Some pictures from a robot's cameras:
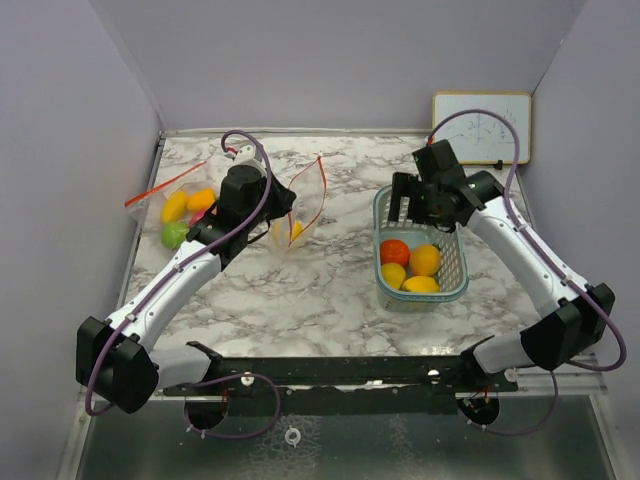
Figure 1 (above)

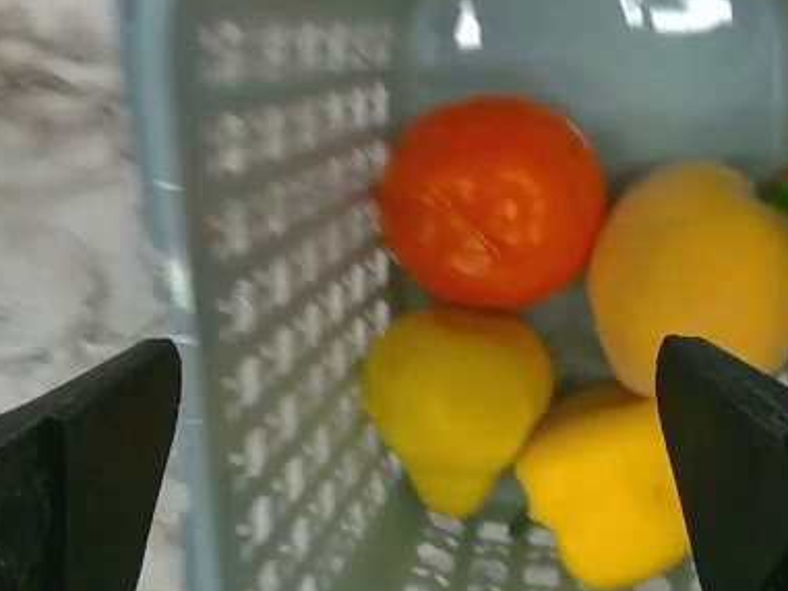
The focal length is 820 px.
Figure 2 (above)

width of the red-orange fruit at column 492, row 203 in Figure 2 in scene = 8.3 cm
